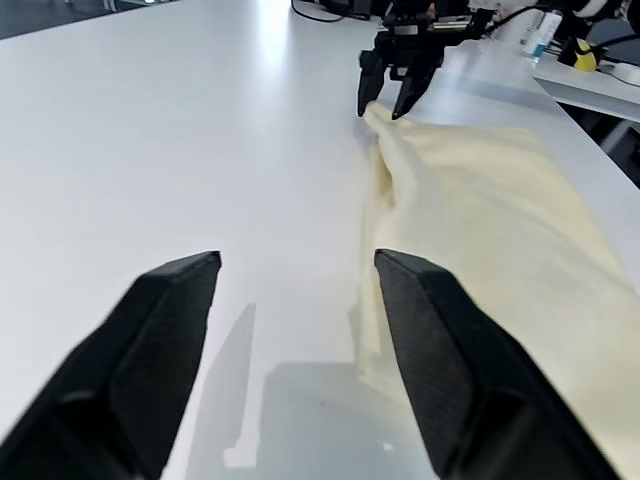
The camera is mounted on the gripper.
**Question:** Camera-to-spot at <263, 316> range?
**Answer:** 0.15 metres

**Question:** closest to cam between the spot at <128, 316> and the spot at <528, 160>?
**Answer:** The spot at <128, 316>

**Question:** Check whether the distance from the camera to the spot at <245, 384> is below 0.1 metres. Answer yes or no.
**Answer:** No

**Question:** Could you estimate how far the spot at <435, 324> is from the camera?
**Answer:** 0.06 metres

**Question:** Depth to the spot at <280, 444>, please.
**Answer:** 0.11 metres

